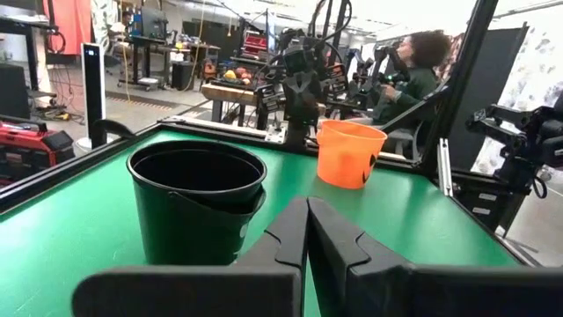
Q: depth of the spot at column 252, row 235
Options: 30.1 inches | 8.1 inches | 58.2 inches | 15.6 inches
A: 15.6 inches
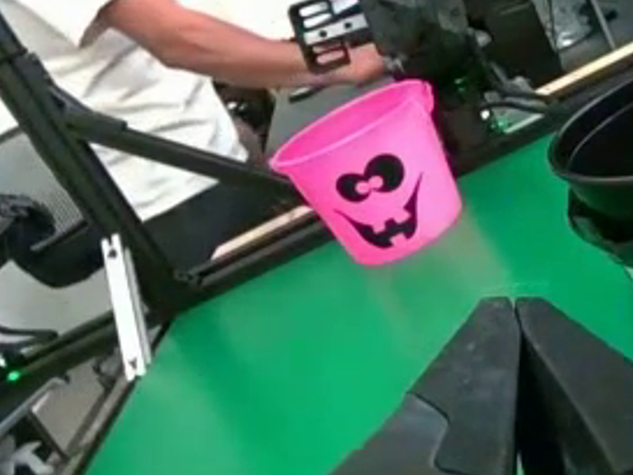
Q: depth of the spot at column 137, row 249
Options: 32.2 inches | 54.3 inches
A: 32.2 inches
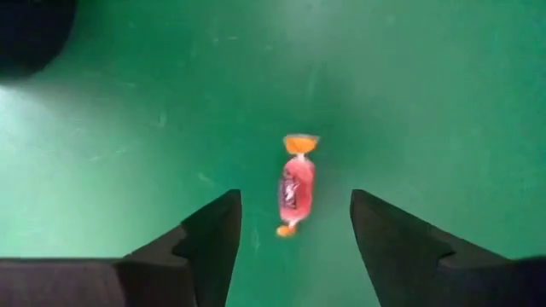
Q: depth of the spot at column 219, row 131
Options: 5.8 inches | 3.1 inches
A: 5.8 inches
